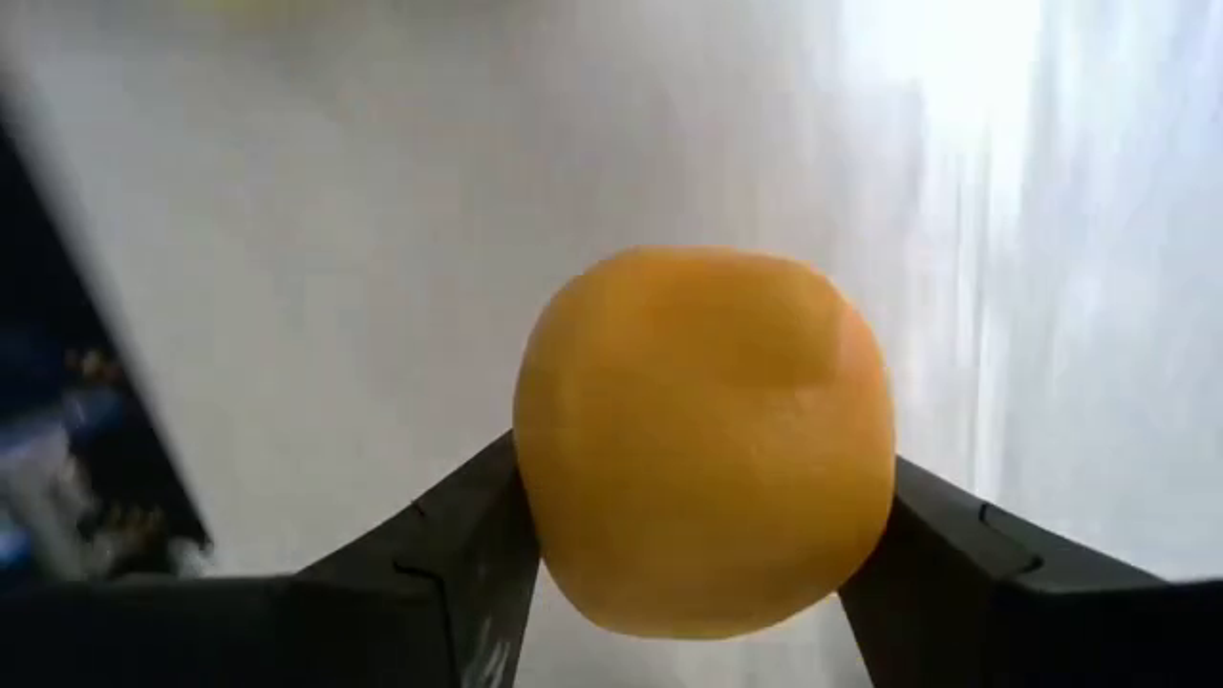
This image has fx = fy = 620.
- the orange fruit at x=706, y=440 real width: 1.8 inches
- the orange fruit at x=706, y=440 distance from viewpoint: 2.7 inches
